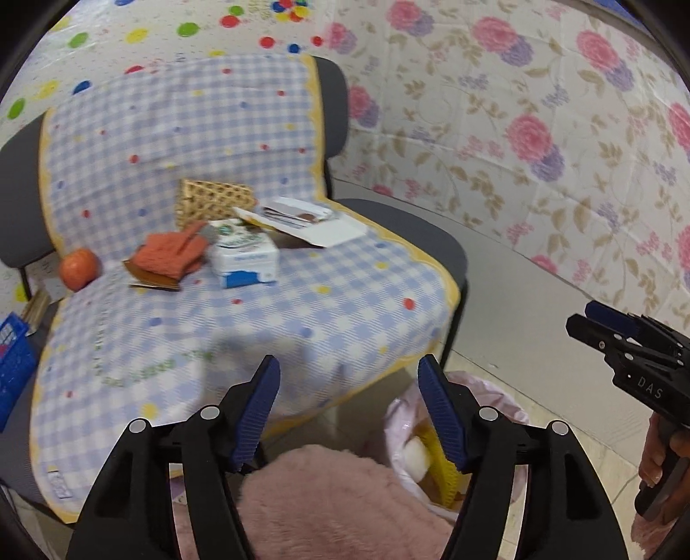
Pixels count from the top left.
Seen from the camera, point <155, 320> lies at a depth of 222 millimetres.
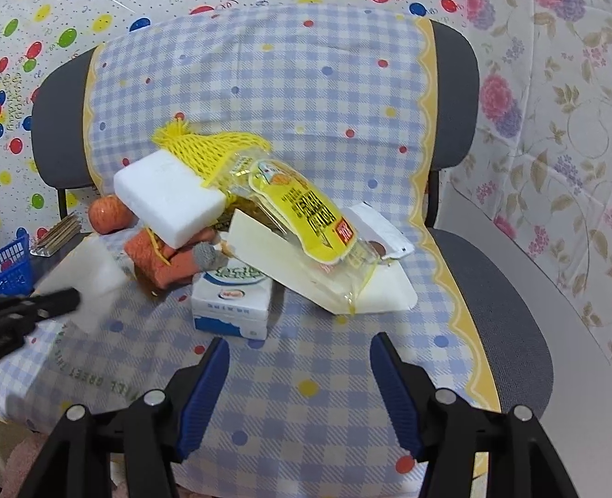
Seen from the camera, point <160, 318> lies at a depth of 239 millimetres.
